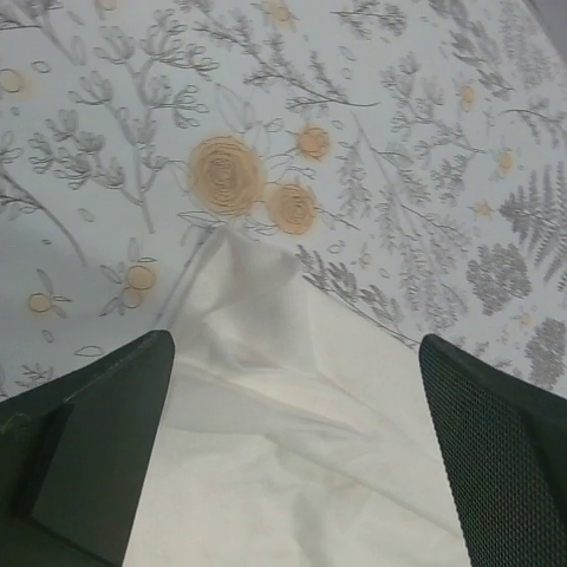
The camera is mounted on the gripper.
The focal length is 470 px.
Input: How far do the fingertips need to slide left or right to match up with the cloth at (284, 462)?
Output: left by 6 mm
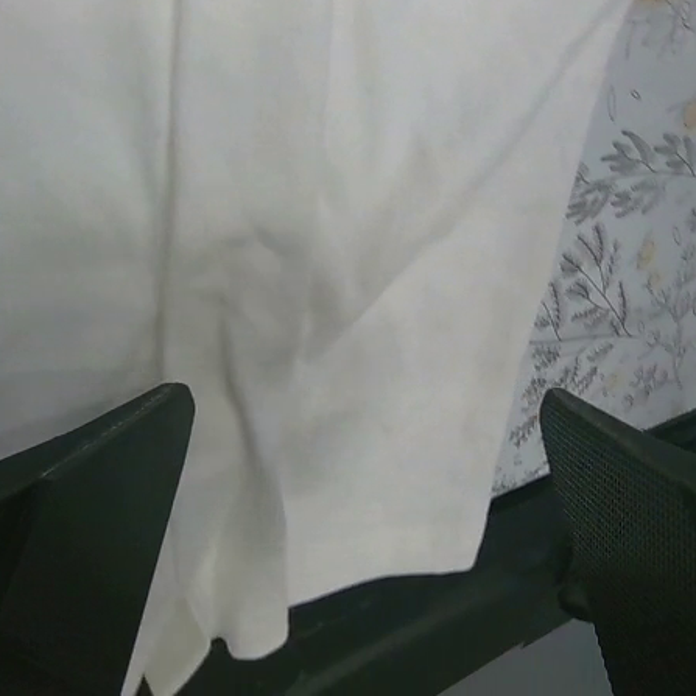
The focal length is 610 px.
Input: How far do the fingertips need to slide left or right to match up with the black rail at (505, 586)?
A) right by 78 mm
B) left by 78 mm
Output: A)
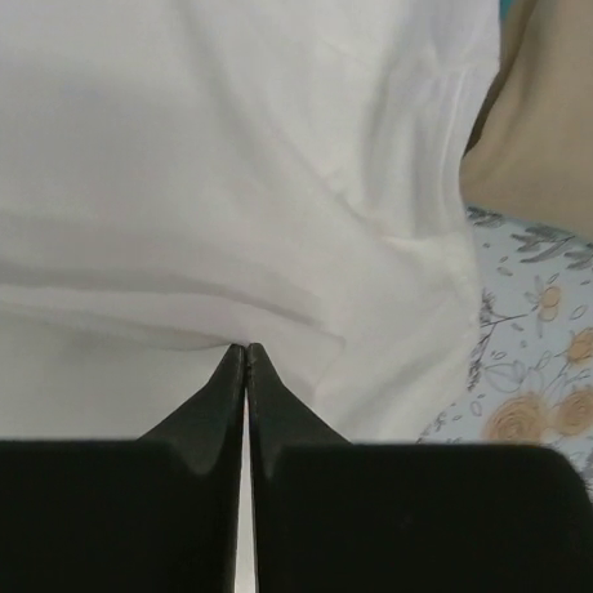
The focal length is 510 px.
Input: How far do the fingertips need to slide left or right to match up with the white cloth at (161, 143)?
A) right by 30 mm
B) left by 30 mm
Output: B)
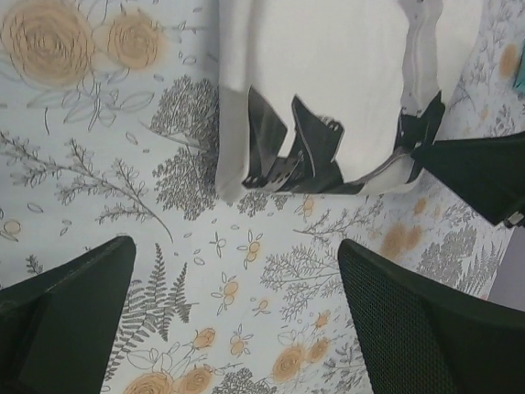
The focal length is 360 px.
Input: How far do the fingertips need to slide left or right to match up with the folded shirt at (335, 61)?
A) right by 61 mm
B) left by 61 mm
Output: A)
